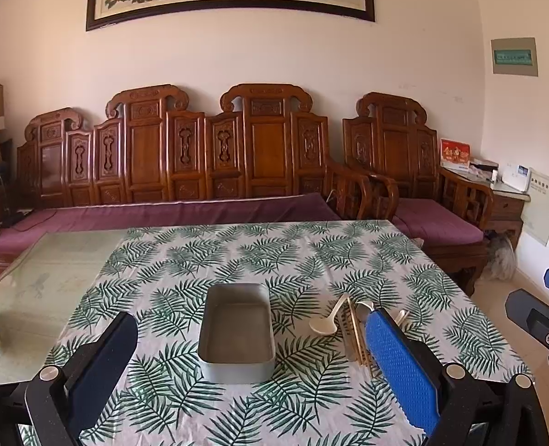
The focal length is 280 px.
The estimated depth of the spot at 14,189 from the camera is 1.32m.
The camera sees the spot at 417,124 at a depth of 1.61m.
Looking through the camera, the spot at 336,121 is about 1.62m away.
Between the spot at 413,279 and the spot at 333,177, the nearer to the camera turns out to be the spot at 413,279.
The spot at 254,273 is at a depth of 0.69m.
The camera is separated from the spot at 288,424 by 0.33m.
